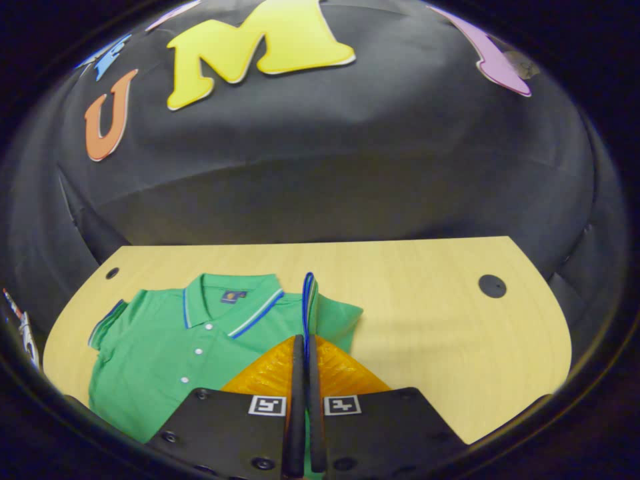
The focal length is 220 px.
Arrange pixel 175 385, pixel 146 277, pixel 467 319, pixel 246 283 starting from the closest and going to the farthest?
1. pixel 175 385
2. pixel 467 319
3. pixel 246 283
4. pixel 146 277

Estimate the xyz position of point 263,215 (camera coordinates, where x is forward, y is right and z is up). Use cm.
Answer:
(38.6, -10.3, 5.3)

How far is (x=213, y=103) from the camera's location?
0.26 m

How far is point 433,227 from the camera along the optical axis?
1.217 ft

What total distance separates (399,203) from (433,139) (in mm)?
140

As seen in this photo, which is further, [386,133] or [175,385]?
[386,133]

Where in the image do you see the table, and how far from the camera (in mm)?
(445, 319), 227 mm

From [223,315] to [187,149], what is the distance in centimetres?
33.2

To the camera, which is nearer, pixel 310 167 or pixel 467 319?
pixel 467 319

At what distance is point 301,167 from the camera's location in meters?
0.32

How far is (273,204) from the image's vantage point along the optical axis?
368 millimetres

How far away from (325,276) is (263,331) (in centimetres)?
13.7

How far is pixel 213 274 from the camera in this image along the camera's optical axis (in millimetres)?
347

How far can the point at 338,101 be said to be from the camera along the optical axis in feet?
0.81

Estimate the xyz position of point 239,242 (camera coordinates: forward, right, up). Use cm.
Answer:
(43.7, -17.3, -0.5)

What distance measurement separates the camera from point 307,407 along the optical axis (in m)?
0.06

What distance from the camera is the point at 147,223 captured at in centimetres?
42.3

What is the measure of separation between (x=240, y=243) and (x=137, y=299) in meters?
0.26
